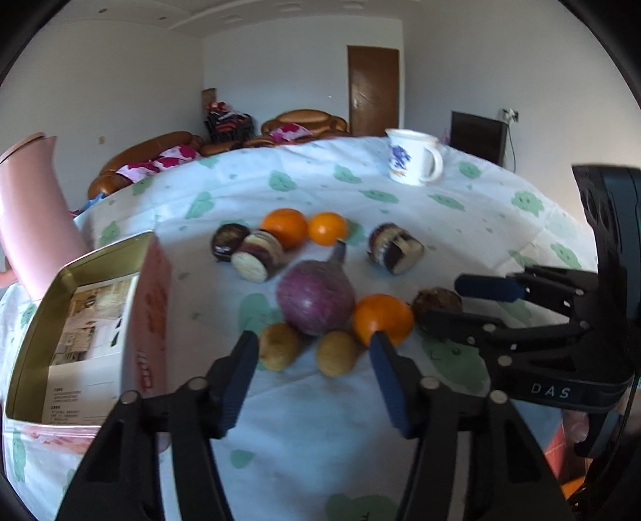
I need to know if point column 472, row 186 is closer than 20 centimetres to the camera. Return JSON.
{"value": false}
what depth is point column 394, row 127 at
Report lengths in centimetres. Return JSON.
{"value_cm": 357}
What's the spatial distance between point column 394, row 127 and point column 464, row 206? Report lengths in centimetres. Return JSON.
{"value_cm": 423}
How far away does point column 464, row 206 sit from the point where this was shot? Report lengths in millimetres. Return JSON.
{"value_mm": 332}
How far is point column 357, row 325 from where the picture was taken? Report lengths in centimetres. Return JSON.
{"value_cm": 14}
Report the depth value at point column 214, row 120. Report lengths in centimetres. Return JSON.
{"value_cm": 324}
